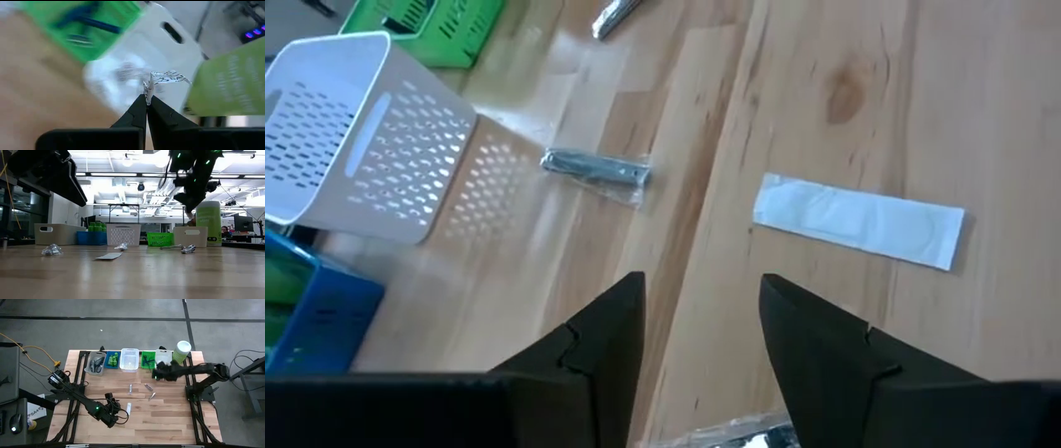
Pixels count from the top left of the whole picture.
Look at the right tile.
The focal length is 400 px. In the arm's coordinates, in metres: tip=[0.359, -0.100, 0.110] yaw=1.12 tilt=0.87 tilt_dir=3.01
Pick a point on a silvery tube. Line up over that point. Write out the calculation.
Silvery tube: at (593, 168)
Where the gripper would land: (758, 353)
Gap right in the image ≈ -0.091 m
Gap up in the image ≈ 0.117 m
Image right, in the arm's axes = (cos(yaw), sin(yaw)) = (cos(1.12), sin(1.12)) = (0.436, 0.900)
Image up, in the arm's axes = (-sin(yaw), cos(yaw)) = (-0.900, 0.436)
Move = gap right × image right + gap up × image up = -0.091 × (0.436, 0.900) + 0.117 × (-0.900, 0.436) = (-0.145, -0.031) m
New position = tip + move = (0.359, -0.100) + (-0.145, -0.031) = (0.214, -0.131) m
Length of the move = √((-0.145)² + (-0.031)²) = 0.148 m
Lined up before moving (within 0.02 m)? 0.148 ≥ 0.02, so no
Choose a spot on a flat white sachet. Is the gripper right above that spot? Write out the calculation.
Flat white sachet: at (856, 223)
Where the gripper would land: (758, 353)
Gap right in the image ≈ 0.053 m
Gap up in the image ≈ 0.056 m
Image right, in the arm's axes = (cos(yaw), sin(yaw)) = (cos(1.12), sin(1.12)) = (0.436, 0.900)
Image up, in the arm's axes = (-sin(yaw), cos(yaw)) = (-0.900, 0.436)
Move = gap right × image right + gap up × image up = 0.053 × (0.436, 0.900) + 0.056 × (-0.900, 0.436) = (-0.027, 0.072) m
New position = tip + move = (0.359, -0.100) + (-0.027, 0.072) = (0.332, -0.028) m
Length of the move = √((-0.027)² + 0.072²) = 0.077 m
Lined up (within 0.02 m)? 0.077 ≥ 0.02, so no
